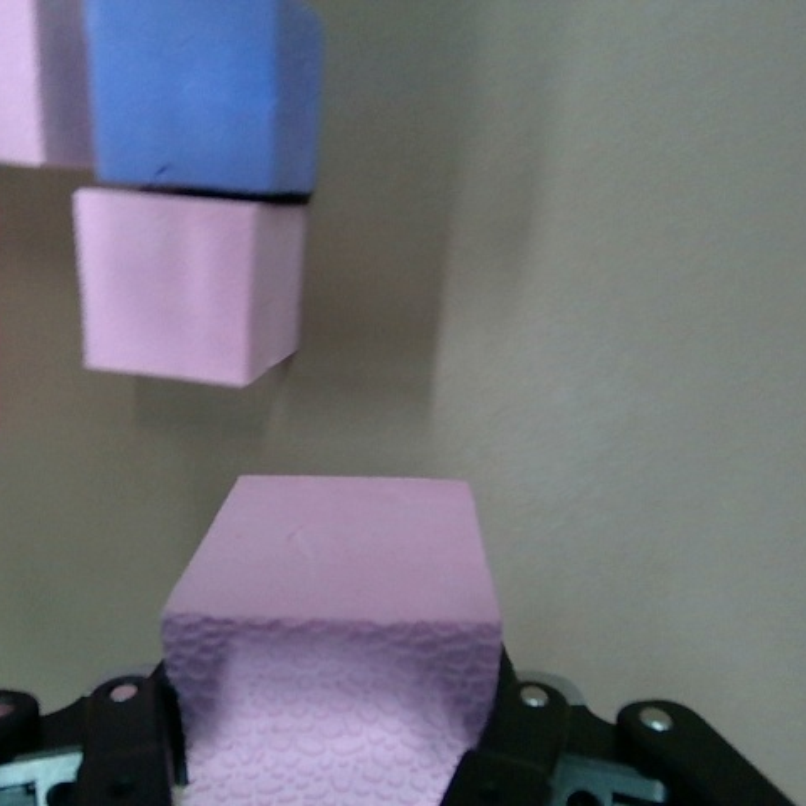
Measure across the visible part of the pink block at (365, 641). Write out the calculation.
Physical span ~ 5.8 cm
Edges: (163, 641), (499, 641)
Span in pixels = 499 - 163 = 336 px
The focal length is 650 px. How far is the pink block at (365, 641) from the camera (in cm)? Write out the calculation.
Depth = focal length * physical span / span in pixels = 650 * 5.8 / 336 = 11.2 cm
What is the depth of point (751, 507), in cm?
27.1
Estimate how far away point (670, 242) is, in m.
0.243
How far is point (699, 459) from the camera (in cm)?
26.7
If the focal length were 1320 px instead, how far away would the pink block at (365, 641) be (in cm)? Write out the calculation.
Depth = focal length * physical span / span in pixels = 1320 * 5.8 / 336 = 22.8 cm
